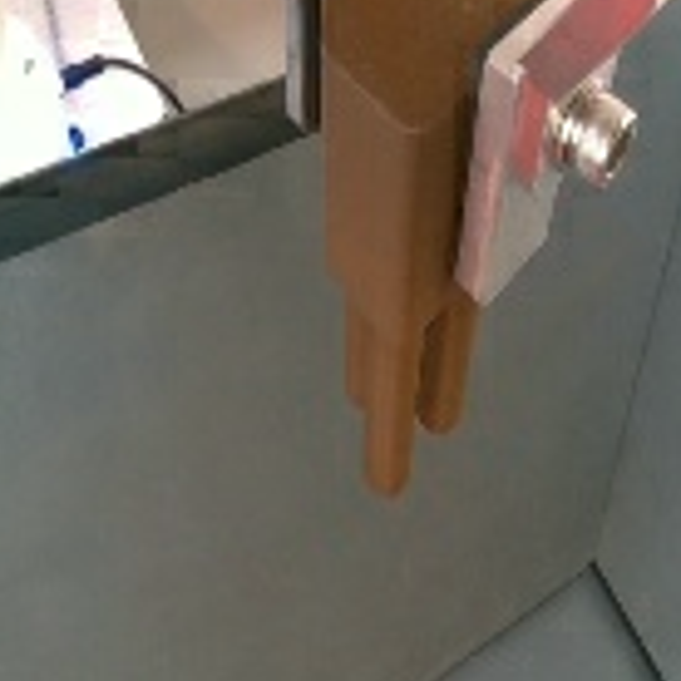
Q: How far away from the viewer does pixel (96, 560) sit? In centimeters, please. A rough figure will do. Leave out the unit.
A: 31
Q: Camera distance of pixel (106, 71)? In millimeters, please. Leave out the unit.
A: 547
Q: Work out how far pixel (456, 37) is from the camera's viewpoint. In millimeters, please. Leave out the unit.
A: 121
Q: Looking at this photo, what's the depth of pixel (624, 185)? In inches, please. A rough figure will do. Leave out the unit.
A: 15
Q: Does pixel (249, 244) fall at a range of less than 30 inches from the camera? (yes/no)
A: Yes
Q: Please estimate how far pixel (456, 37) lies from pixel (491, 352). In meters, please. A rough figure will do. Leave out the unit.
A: 0.26
